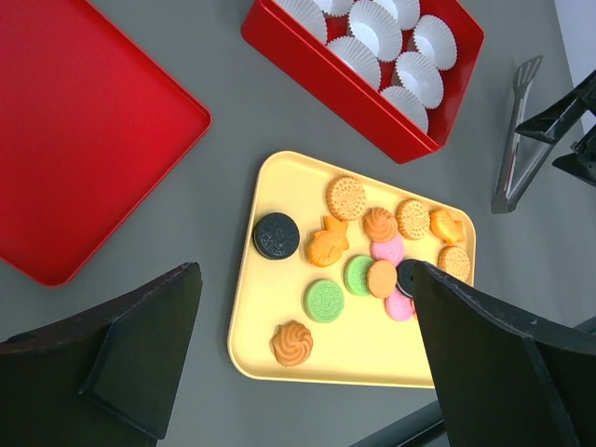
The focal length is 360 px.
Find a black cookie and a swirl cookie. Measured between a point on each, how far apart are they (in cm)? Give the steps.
Black cookie: pixel (276, 237), depth ~ 34.8 cm
Swirl cookie: pixel (292, 340), depth ~ 34.4 cm
Difference in the image plane ~ 9.9 cm
Depth difference = 34.8 - 34.4 = 0.4 cm
Total distance = sqrt(difference in the image plane**2 + depth difference**2) = sqrt(9.9**2 + 0.4**2) = 9.9 cm
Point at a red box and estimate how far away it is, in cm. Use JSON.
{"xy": [270, 30], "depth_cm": 34.7}
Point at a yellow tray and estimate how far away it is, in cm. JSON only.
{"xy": [365, 348], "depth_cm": 39.5}
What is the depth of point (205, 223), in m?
0.335
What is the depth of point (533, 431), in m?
0.071
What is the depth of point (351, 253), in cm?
40.0
